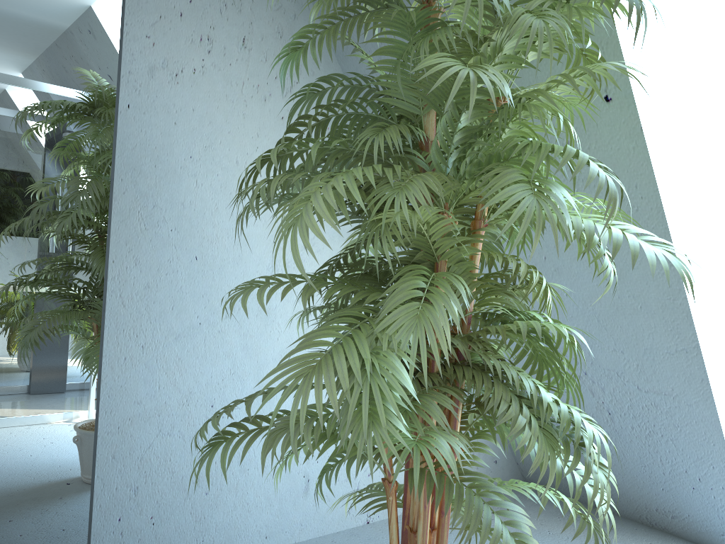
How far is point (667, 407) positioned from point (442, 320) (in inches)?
66.2

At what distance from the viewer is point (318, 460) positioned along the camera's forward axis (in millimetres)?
2495

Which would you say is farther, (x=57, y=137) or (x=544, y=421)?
(x=57, y=137)

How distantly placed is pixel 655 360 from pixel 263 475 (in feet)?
4.89

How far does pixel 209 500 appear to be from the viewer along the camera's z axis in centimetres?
220

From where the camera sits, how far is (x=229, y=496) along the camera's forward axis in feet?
7.38

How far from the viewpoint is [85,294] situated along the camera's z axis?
1.93m

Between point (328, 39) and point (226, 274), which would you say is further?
point (226, 274)

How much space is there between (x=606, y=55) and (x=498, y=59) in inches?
27.3

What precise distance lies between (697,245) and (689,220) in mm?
103

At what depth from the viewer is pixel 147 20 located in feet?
6.58

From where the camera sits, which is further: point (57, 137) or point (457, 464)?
point (57, 137)

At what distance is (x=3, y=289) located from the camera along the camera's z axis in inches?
70.4

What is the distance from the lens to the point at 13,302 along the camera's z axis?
181cm

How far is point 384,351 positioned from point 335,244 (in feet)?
4.93

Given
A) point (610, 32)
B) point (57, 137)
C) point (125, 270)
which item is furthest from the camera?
point (125, 270)

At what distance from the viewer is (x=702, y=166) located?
2.05m

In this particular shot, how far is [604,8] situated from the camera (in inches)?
65.9

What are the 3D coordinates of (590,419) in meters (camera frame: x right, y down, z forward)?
(0.44, 0.28, 1.21)

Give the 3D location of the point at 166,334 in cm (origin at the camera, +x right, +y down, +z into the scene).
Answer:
(-65, 21, 208)

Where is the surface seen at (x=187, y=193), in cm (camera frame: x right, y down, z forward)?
(-59, -27, 211)

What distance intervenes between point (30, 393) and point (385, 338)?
1.31 m

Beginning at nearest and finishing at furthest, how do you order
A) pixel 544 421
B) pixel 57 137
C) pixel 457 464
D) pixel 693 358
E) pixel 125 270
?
pixel 544 421 < pixel 457 464 < pixel 57 137 < pixel 125 270 < pixel 693 358
